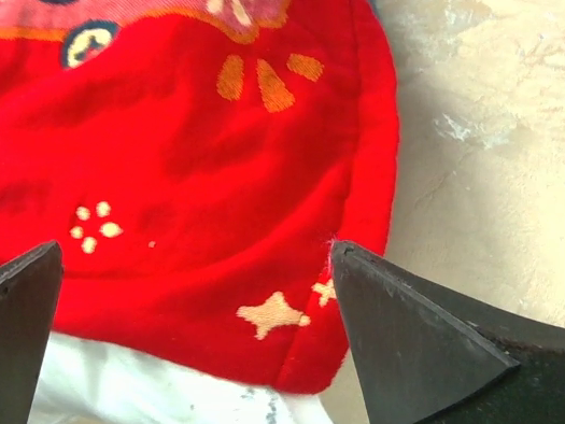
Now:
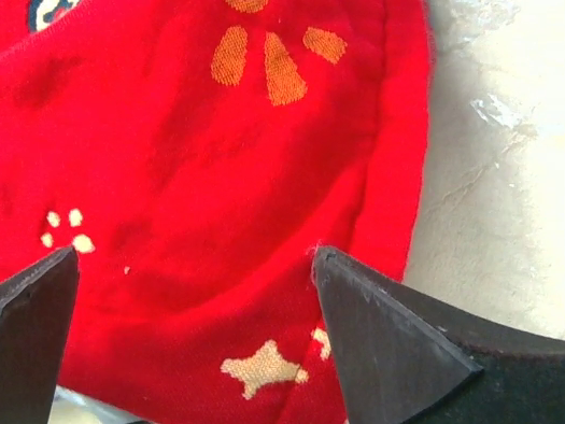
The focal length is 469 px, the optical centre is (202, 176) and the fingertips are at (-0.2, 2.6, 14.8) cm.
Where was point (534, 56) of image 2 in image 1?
[475, 80]
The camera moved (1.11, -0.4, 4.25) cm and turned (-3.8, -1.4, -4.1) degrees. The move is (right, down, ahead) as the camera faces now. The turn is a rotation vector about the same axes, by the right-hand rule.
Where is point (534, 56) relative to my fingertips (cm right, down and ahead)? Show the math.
Same point in image 1: (475, 80)
Lens distortion: small
Corrected for the turn = (475, 80) rotated by (3.8, 1.4, 4.1) degrees = (502, 66)
Parallax in x = 502 - 534 = -32 px
Pixels from centre = 502 - 202 = 300 px
Depth = (focal length * move right - pixels from centre * move ahead) / parallax = (469 * 1.11 - 300 * 4.25) / (-32) = (520.59 - 1275) / (-32) = -754.41 / (-32) = 23.6 cm
Right of the camera ≈ 16.9 cm
Down from the camera ≈ -6.2 cm
From the fingertips = (right, down, depth) - fingertips = (16.9, -6.2, 23.6) - (-0.2, 2.6, 14.8) = (17.1, -8.8, 8.8) cm
Between the fingers? no
